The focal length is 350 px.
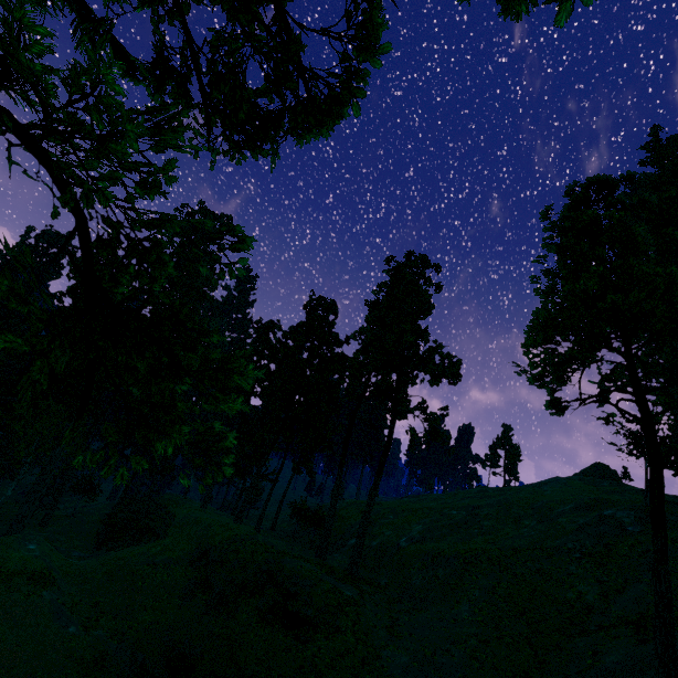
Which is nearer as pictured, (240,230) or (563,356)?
(240,230)

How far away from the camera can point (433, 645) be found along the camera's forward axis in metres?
22.3

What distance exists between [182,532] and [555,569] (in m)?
33.8

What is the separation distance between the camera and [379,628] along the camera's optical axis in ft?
78.2

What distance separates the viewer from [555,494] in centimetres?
4744

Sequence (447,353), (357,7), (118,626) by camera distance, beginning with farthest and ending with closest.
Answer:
(447,353) > (118,626) > (357,7)

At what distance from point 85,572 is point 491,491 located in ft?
175

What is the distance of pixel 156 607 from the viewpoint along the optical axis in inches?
1076

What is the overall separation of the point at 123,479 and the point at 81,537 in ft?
221

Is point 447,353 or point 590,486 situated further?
point 590,486

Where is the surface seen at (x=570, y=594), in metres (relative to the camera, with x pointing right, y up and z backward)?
(15.96, -17.63, -24.48)

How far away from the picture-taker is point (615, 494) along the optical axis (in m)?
46.2

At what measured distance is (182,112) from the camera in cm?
354

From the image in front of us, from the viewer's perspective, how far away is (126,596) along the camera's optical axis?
1111 inches

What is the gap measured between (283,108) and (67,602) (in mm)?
36568

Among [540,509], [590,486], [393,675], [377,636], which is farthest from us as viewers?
[590,486]

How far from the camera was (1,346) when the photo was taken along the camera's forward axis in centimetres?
213

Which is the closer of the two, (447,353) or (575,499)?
(447,353)

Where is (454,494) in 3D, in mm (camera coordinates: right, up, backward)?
(20163, -27105, -61902)

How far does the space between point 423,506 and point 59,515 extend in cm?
5862

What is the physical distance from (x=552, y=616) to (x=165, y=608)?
27733mm

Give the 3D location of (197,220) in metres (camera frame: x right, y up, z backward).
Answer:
(-2.01, 1.68, -5.00)

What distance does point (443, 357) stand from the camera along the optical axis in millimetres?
37354
